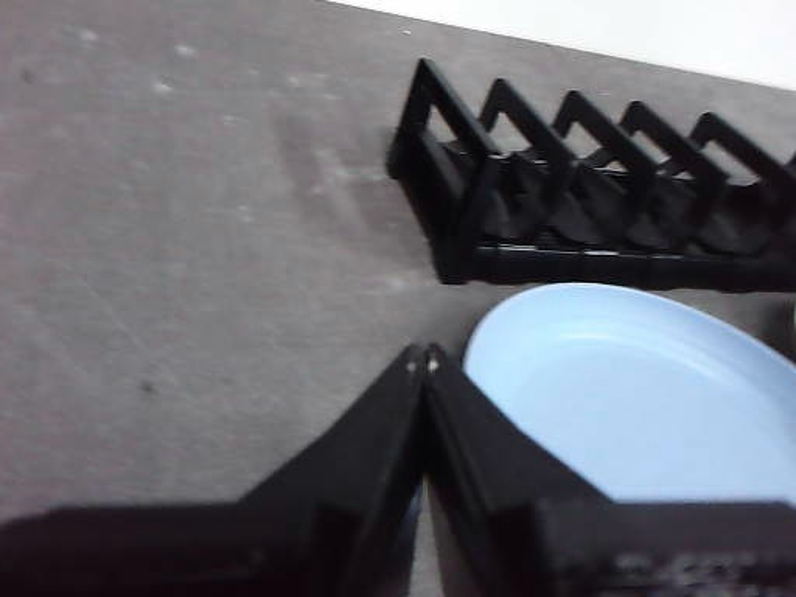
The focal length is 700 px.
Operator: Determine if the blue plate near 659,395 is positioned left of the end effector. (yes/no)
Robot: No.
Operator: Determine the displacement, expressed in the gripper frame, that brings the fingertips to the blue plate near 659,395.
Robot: Right by 11.2 centimetres / down by 12.1 centimetres / forward by 17.0 centimetres.
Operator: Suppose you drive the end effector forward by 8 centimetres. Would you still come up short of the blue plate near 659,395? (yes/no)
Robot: Yes.
